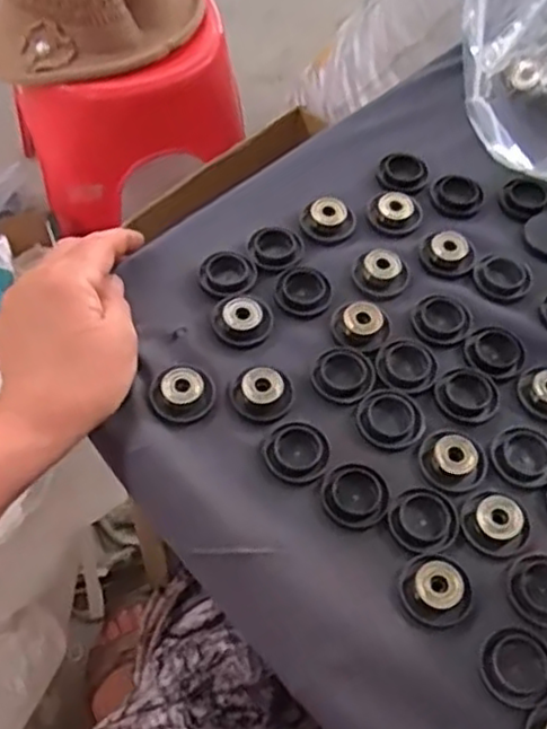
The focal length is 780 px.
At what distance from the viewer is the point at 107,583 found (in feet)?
2.762

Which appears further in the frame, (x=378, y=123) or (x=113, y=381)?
(x=378, y=123)

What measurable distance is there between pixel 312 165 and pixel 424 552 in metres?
0.269

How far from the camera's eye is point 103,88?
92.5 centimetres

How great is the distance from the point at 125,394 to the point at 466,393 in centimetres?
18.0

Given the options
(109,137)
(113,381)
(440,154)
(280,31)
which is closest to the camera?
(113,381)

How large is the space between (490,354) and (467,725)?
0.632 ft

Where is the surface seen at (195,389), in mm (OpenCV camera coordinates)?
(-41, 13, 408)

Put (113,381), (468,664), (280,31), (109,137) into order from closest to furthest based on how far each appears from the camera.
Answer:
(468,664)
(113,381)
(109,137)
(280,31)

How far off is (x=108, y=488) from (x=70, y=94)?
1.764 ft

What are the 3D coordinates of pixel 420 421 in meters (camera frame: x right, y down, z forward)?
(0.077, 0.030, 0.410)

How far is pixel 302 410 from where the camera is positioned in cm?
40.8

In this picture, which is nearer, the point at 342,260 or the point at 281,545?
the point at 281,545

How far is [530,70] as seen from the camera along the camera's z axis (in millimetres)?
558

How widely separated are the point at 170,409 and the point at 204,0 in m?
0.757

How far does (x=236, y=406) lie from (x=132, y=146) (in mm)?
643

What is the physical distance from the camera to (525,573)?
1.207ft

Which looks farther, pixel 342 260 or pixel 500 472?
pixel 342 260

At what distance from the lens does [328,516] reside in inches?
15.08

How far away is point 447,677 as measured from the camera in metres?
0.342

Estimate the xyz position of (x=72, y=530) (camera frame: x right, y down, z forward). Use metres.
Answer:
(-0.157, 0.130, 0.604)

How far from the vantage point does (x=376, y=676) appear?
0.342 metres

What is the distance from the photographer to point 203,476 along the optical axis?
0.388 m
